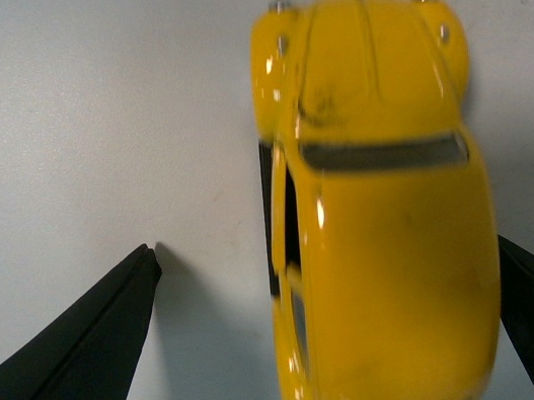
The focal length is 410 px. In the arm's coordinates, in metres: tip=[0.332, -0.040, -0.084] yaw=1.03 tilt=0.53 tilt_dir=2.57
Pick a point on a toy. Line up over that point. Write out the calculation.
Toy: at (376, 208)
Where the gripper would land: (297, 252)
Error right in the picture ≈ 0.010 m
Error up in the picture ≈ 0.015 m
Picture right, in the arm's axes = (cos(yaw), sin(yaw)) = (cos(1.03), sin(1.03)) = (0.515, 0.857)
Picture up, in the arm's axes = (-sin(yaw), cos(yaw)) = (-0.857, 0.515)
Move = error right × picture right + error up × picture up = 0.010 × (0.515, 0.857) + 0.015 × (-0.857, 0.515) = (-0.008, 0.016) m
New position = tip + move = (0.332, -0.040) + (-0.008, 0.016) = (0.324, -0.024) m
Length of the move = √((-0.008)² + 0.016²) = 0.018 m
Lined up already (within 0.02 m)? 0.018 < 0.02, so yes
